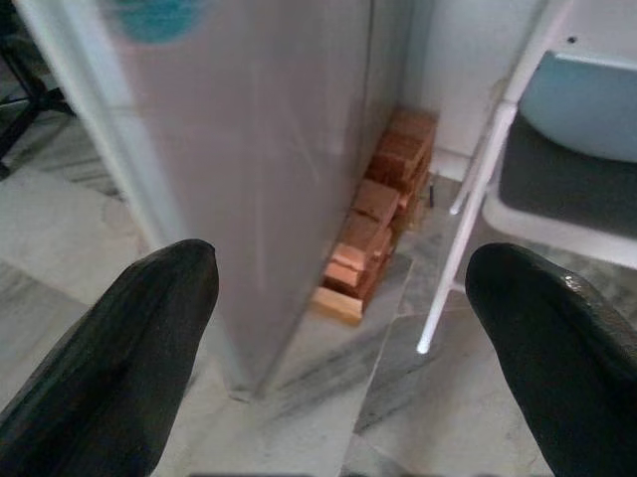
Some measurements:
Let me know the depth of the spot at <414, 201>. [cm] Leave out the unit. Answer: 102.3
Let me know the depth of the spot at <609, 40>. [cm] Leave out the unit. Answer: 38.2
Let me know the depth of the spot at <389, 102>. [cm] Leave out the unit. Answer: 89.1
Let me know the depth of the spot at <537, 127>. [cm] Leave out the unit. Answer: 54.3
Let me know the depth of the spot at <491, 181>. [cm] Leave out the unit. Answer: 57.1
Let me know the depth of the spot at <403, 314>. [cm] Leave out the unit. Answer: 86.7
